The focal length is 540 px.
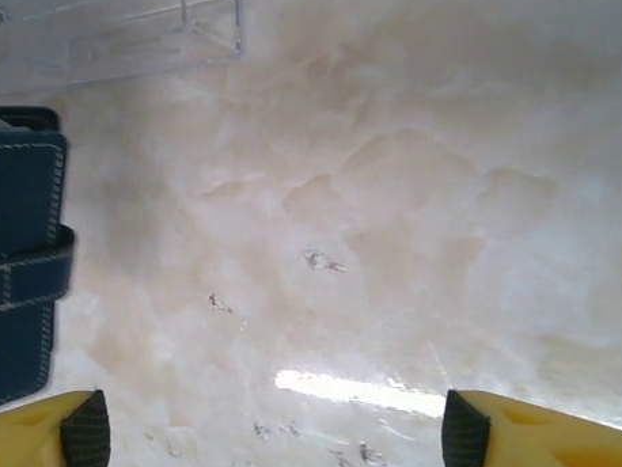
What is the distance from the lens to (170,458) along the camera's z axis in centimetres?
24.6

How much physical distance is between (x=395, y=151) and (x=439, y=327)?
0.191 ft

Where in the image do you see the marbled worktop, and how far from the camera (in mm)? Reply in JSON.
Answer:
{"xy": [450, 155], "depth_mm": 165}

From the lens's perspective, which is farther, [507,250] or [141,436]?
[141,436]

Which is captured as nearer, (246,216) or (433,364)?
(433,364)

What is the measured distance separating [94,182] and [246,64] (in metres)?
0.10

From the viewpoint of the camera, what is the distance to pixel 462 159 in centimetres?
16.4

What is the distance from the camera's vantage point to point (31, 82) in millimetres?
255

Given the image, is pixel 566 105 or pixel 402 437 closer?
pixel 566 105

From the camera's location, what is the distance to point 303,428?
0.21 meters

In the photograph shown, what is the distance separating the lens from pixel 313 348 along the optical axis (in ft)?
0.66

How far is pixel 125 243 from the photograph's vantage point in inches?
9.45

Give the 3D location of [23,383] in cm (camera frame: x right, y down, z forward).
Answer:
(-10.4, 5.4, 18.7)

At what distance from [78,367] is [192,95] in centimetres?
15.7

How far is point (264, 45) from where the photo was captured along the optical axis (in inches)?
7.46

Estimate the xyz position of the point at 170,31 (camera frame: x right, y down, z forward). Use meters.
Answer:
(-0.057, -0.081, 0.209)

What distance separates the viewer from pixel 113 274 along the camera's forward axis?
247mm

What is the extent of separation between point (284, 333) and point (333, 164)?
67 millimetres
